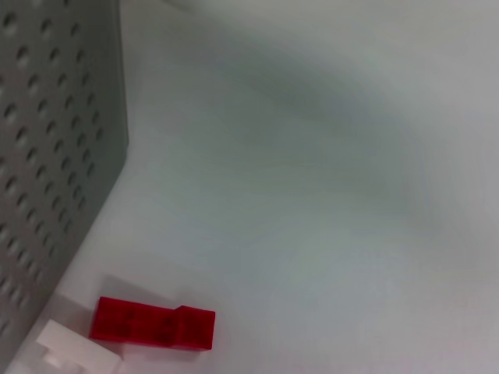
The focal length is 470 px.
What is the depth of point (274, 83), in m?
0.268
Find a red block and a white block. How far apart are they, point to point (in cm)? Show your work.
Red block: at (153, 322), depth ≈ 19.4 cm
White block: at (73, 350), depth ≈ 18.0 cm
Difference across the image ≈ 2.8 cm
Depth difference = 19.4 − 18.0 = 1.4 cm
Straight-line distance = √(difference across the image² + depth difference²) = √(2.8² + 1.4²) = 3.1 cm
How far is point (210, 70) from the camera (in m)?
0.266
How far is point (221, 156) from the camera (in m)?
0.242
